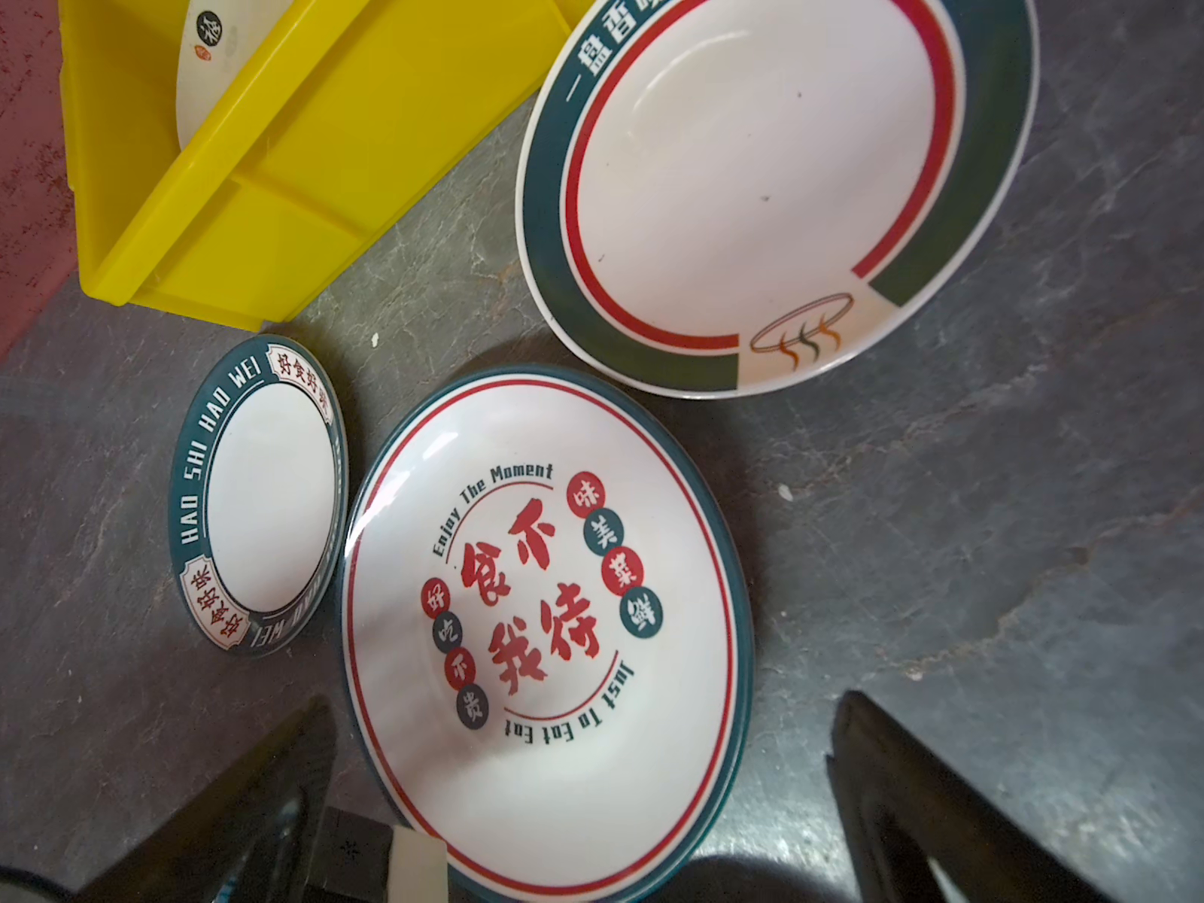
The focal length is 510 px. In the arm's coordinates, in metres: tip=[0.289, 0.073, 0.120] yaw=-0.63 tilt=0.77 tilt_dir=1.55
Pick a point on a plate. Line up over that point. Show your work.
Plate: pixel (768, 158)
Spot straight below the gripper: (707, 639)
Offset right in the picture ~ 0.025 m
Offset up in the picture ~ 0.162 m
Picture right, in the arm's axes = (cos(yaw), sin(yaw)) = (cos(-0.63), sin(-0.63)) = (0.808, -0.589)
Picture up, in the arm's axes = (-sin(yaw), cos(yaw)) = (0.589, 0.808)
Move = offset right * picture right + offset up * picture up = 0.025 * (0.808, -0.589) + 0.162 * (0.589, 0.808) = (0.116, 0.116) m
Target = tip + move = (0.289, 0.073) + (0.116, 0.116) = (0.405, 0.189) m
Length of the move = sqrt(0.116**2 + 0.116**2) = 0.164 m
Lined up to begin with (within 0.02 m)? 0.164 >= 0.02, so no
